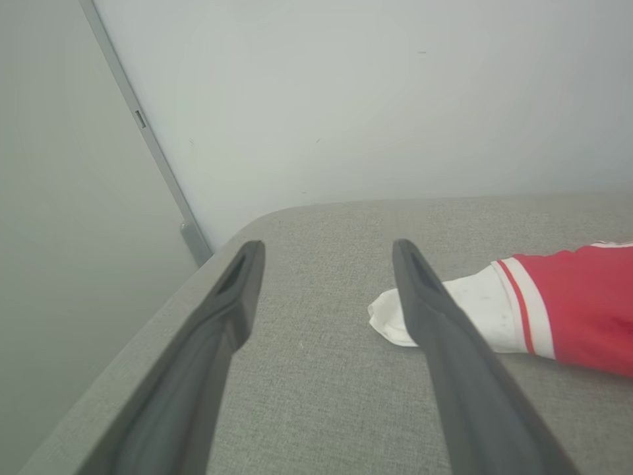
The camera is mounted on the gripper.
What distance separates the surface at column 537, row 189 from the camera? Use centimetres. Leave out the unit.
=> 52.0
In terms of distance from the camera, does the surface at column 552, row 120 exceed the surface at column 305, row 403? Answer yes or no.
=> Yes.
Would the pale wall located at column 447, row 99 be more than 100 centimeters from the camera in this shot? Answer yes or no.
=> No.
